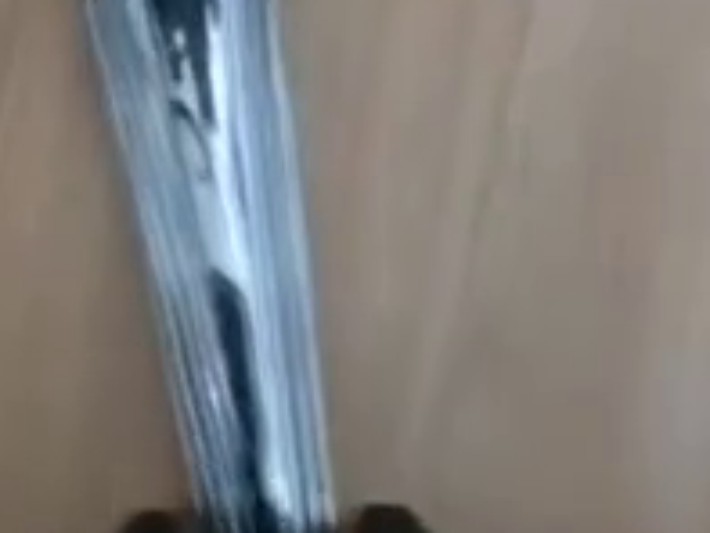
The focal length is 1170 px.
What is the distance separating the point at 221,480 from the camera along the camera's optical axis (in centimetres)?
7.7

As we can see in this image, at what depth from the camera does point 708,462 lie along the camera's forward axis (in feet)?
0.268

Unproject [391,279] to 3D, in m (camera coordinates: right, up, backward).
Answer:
(0.002, -0.001, -0.079)

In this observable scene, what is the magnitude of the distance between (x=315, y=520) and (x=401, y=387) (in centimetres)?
1.1

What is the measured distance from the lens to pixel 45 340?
7.3 centimetres

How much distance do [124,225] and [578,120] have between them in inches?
1.22

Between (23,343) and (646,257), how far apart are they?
0.042 m

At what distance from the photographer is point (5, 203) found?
0.074 meters

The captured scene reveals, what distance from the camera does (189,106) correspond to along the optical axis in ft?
0.249

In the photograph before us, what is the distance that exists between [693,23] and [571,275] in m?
0.019

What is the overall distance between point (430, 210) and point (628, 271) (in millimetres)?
14

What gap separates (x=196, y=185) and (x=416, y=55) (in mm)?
18

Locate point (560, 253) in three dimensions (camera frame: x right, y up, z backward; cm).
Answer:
(1.3, 0.1, -8.1)

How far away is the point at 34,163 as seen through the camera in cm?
7.4

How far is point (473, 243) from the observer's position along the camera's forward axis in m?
0.080

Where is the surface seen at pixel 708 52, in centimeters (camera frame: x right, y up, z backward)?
(2.3, 1.4, -8.4)

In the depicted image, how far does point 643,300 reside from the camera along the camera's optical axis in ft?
0.268

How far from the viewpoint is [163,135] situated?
0.248 ft
